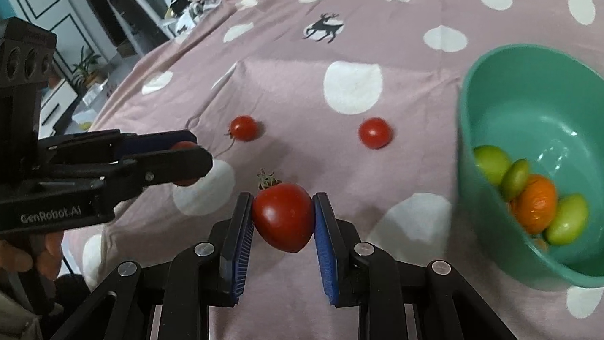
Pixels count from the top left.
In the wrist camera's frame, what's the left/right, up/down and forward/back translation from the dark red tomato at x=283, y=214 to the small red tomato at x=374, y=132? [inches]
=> right 3.1 / up 1.3 / forward 4.4
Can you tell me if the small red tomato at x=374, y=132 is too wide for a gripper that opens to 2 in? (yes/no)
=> no
